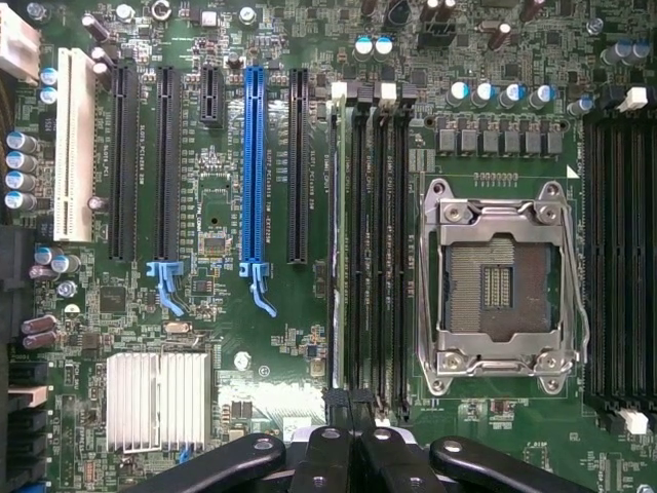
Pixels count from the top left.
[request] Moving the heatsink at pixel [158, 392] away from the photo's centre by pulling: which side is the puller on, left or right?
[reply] Left.
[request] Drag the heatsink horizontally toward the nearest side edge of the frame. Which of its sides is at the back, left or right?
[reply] Right.
